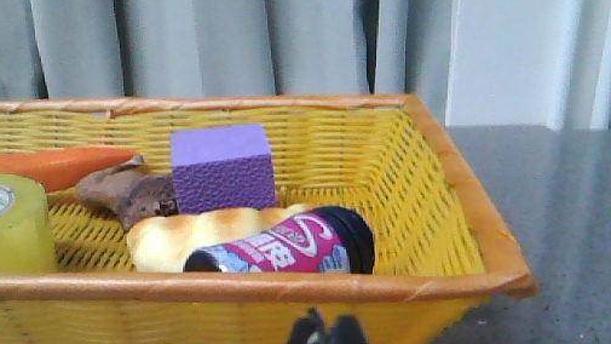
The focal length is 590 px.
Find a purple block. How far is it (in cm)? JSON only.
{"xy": [222, 164], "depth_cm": 34.4}
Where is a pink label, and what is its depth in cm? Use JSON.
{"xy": [303, 245], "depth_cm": 26.3}
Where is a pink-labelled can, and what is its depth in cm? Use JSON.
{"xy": [329, 239], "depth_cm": 26.9}
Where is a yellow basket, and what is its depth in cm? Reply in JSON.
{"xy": [375, 155], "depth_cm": 44.2}
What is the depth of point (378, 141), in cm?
44.2
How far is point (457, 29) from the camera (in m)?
0.62
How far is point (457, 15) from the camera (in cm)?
61.7
